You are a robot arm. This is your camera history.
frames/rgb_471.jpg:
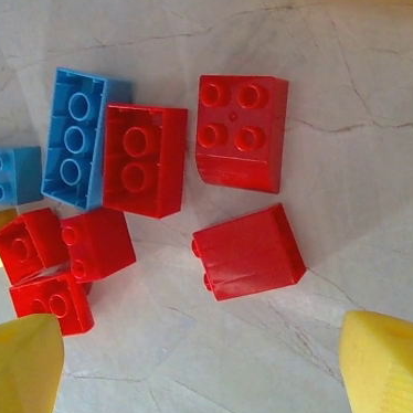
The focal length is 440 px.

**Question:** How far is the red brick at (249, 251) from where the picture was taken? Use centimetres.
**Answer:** 17.7 centimetres

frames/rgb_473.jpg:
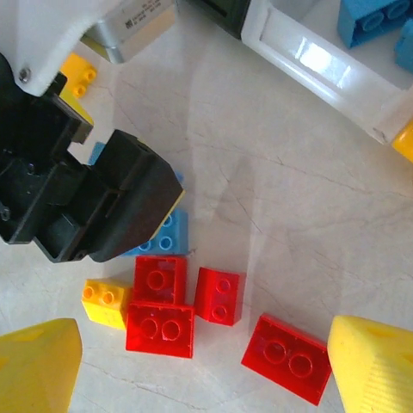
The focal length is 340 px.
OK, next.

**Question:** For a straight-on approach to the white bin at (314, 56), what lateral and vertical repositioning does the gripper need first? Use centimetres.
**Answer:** right by 6.8 centimetres; up by 6.5 centimetres

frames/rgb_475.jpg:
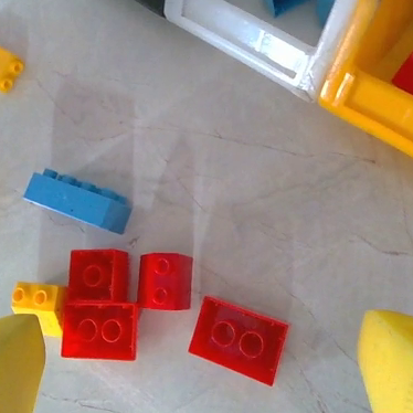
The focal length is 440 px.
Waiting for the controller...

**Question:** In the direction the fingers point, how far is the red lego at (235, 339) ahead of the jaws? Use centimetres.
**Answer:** 10.0 centimetres

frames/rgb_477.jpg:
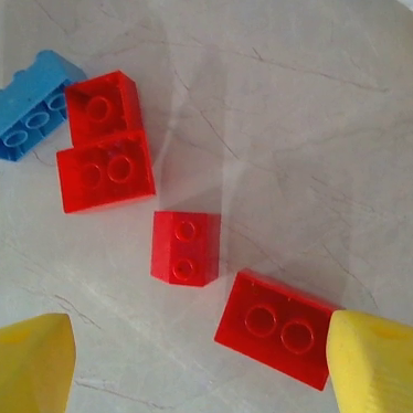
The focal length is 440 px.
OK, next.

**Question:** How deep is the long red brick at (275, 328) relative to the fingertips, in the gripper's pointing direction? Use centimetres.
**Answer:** 6.5 centimetres

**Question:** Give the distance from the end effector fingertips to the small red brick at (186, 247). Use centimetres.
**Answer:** 9.4 centimetres

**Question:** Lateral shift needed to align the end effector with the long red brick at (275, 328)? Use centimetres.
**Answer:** right by 3.3 centimetres

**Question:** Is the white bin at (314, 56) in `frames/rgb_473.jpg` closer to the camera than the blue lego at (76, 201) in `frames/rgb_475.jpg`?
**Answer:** yes

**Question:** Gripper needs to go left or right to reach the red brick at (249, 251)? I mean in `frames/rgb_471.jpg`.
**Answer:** right

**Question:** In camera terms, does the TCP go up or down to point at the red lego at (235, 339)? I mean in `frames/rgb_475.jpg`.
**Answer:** down

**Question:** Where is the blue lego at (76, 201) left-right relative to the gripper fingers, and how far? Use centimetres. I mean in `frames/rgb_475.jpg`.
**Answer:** left by 7.5 centimetres

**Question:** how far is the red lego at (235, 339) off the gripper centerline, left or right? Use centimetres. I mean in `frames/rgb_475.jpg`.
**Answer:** right by 2.1 centimetres

